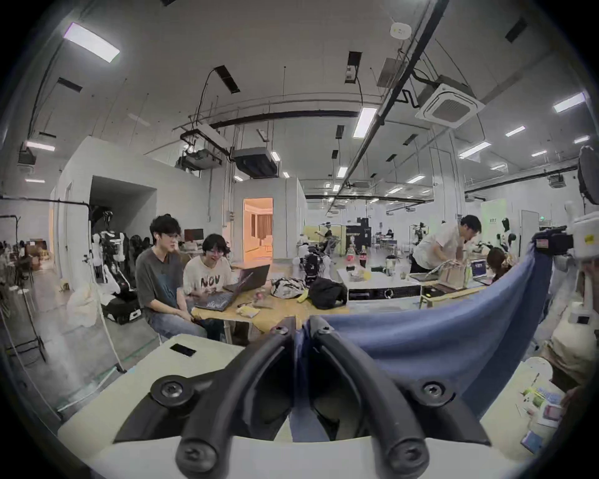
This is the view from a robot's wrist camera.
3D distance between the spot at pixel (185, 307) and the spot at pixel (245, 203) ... 5.5m
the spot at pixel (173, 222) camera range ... 1.1m
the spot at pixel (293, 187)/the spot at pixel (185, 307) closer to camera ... the spot at pixel (185, 307)
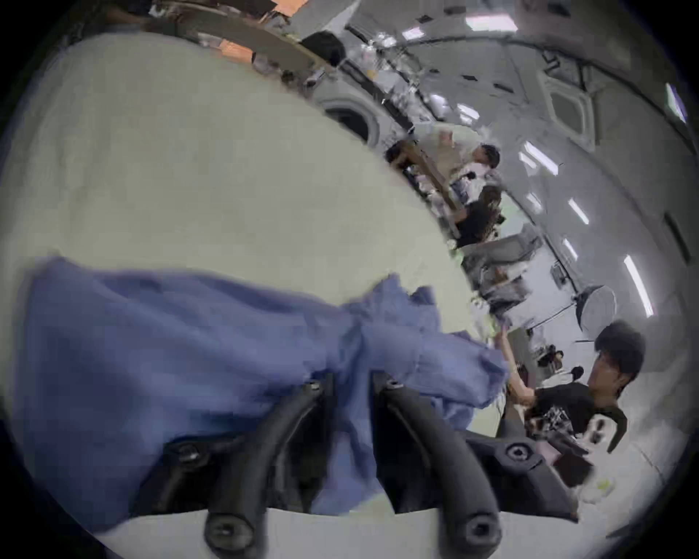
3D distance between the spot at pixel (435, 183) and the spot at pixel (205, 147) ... 1.5m
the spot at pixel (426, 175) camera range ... 1.3m
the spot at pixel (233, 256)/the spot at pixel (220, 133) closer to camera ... the spot at pixel (233, 256)
